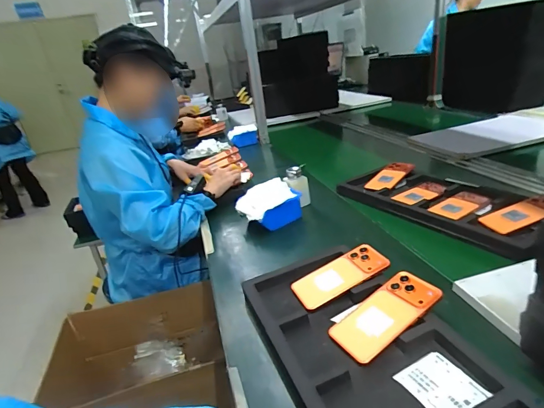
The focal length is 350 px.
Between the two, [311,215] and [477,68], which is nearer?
[311,215]

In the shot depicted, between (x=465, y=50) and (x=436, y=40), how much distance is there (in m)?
0.148

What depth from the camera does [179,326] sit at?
112.8 centimetres

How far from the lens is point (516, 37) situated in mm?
1519

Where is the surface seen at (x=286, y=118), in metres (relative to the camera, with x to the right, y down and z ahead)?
(0.082, -0.496, 2.015)

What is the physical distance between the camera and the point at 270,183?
0.899 meters

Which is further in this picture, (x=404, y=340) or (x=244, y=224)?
(x=244, y=224)

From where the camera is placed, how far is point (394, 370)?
1.451 ft

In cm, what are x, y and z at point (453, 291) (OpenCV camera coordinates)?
(29.2, 14.0, 55.6)

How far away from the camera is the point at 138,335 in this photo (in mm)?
1105

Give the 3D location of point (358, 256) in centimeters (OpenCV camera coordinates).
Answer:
(15.6, 9.4, 62.2)

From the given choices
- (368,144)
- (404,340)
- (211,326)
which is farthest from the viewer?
(368,144)

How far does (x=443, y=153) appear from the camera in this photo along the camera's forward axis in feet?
3.863

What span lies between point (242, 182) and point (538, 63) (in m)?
1.445

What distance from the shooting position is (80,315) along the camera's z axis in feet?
3.379

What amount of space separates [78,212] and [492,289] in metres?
1.441

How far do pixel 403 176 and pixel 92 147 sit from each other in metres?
0.842

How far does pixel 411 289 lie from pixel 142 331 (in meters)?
0.895

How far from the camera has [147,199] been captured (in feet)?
2.801

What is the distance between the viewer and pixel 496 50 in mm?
1600

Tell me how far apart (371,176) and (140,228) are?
646mm

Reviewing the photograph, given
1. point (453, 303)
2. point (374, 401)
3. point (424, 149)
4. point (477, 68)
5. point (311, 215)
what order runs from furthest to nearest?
point (477, 68), point (424, 149), point (311, 215), point (453, 303), point (374, 401)

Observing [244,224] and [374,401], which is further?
[244,224]
